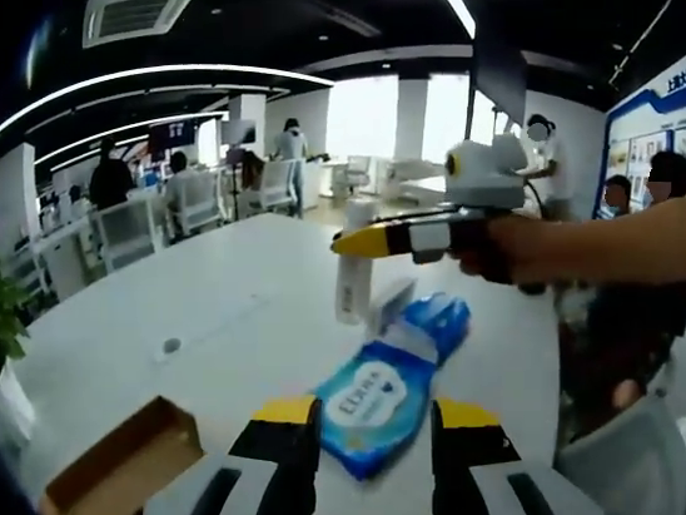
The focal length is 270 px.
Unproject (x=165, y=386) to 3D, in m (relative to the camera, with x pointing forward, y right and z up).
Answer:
(0.312, -0.289, -0.193)

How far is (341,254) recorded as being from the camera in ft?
0.80

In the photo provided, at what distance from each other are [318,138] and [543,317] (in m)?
5.53

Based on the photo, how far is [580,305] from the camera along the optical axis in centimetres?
73.5

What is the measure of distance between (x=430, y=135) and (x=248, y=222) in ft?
13.53

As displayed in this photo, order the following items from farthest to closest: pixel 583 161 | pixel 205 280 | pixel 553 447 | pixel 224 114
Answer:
pixel 224 114 > pixel 583 161 > pixel 205 280 > pixel 553 447

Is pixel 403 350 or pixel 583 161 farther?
pixel 583 161

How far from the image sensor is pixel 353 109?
4.68 m

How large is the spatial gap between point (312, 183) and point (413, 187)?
2.25 metres

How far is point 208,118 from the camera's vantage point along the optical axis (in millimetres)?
5499

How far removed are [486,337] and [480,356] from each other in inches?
2.25

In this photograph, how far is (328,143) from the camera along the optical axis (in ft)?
16.93

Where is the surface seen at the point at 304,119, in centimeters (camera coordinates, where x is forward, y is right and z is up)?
(523.3, -91.3, 303.2)

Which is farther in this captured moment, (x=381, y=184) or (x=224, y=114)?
(x=224, y=114)

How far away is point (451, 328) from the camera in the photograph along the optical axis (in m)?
0.39

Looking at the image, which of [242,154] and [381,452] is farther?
[242,154]

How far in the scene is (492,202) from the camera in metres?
0.20

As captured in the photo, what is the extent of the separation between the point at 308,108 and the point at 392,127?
200.9cm

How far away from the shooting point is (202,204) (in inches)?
91.65

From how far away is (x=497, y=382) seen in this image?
1.038 ft

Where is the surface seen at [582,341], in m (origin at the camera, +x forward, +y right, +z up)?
(0.617, 0.852, -0.291)

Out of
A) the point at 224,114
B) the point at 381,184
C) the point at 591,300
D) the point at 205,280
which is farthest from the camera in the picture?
the point at 224,114

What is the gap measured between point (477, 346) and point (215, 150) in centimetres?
671.1
